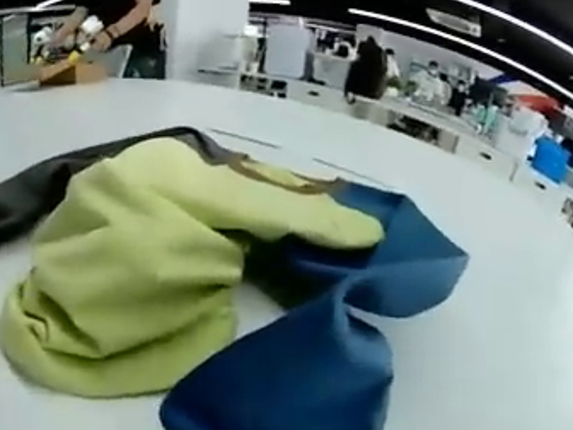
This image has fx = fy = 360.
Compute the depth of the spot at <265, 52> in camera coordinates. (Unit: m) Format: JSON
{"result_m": 2.473}
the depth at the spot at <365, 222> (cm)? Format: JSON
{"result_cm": 26.5}
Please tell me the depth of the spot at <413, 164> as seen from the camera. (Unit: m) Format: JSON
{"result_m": 0.630}
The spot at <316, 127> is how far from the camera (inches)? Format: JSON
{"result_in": 29.1}
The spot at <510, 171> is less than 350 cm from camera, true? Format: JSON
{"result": true}
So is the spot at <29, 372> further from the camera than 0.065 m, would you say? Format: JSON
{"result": true}
